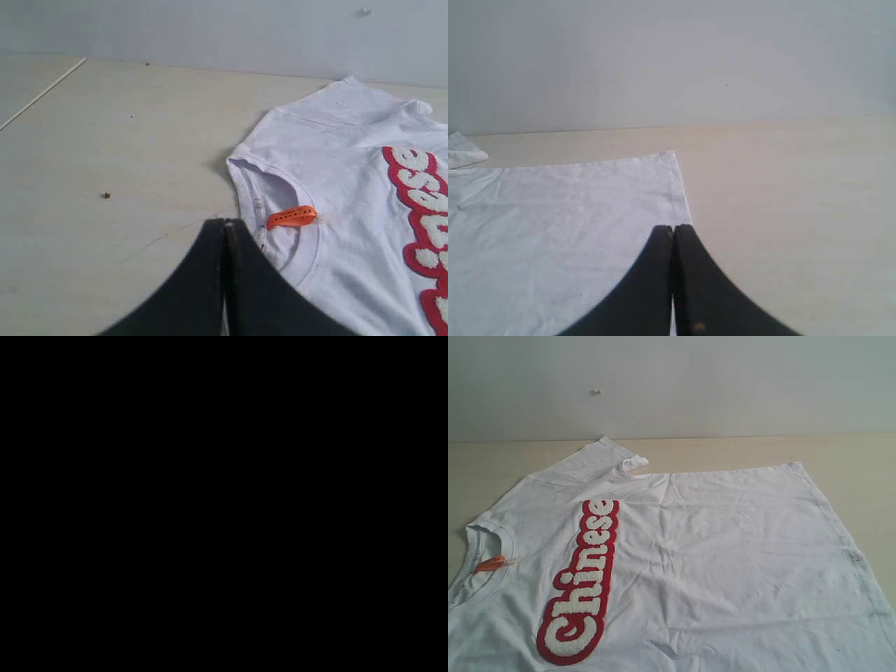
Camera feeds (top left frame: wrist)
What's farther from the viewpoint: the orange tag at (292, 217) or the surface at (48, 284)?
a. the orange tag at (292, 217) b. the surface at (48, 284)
a.
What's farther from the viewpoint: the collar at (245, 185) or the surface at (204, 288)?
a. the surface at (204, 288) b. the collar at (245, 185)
b.
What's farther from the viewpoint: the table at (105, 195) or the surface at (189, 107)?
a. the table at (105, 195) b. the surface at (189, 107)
b.
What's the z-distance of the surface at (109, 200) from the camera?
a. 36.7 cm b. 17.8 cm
a.
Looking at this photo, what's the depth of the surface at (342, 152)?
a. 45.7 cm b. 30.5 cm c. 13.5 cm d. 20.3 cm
a.
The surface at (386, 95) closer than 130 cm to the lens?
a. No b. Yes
b.
